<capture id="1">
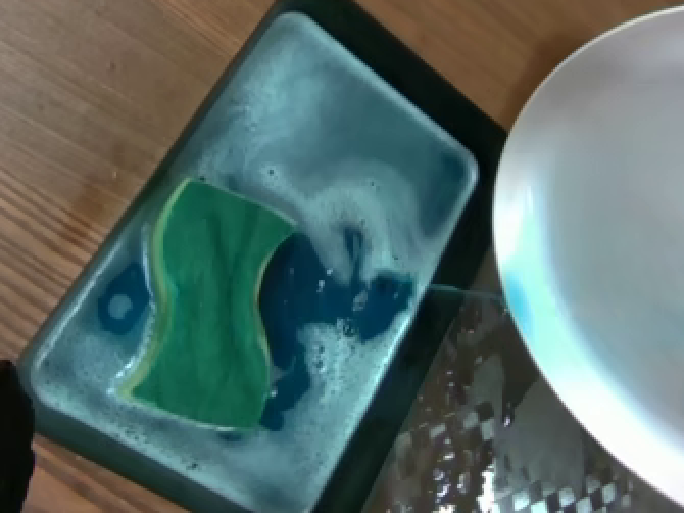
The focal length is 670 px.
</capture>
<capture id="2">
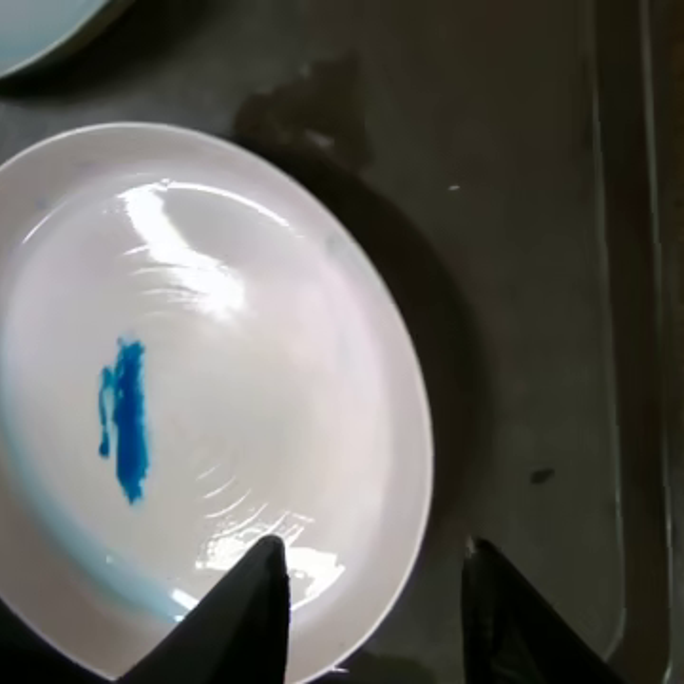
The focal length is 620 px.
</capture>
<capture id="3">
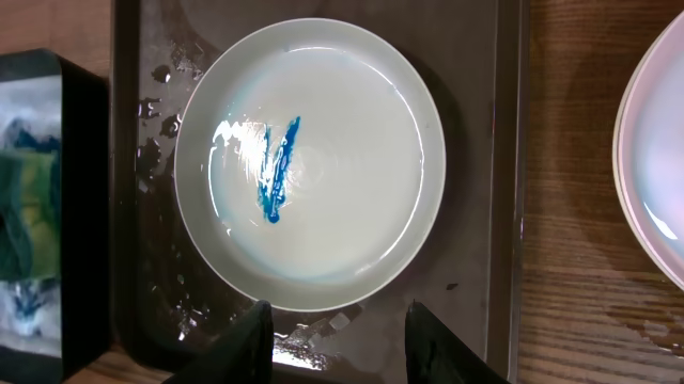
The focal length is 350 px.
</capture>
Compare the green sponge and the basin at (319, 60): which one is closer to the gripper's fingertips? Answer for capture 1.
The green sponge
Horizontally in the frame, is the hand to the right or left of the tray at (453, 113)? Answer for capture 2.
Left
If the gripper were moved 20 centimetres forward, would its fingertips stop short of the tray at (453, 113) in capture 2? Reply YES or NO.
NO
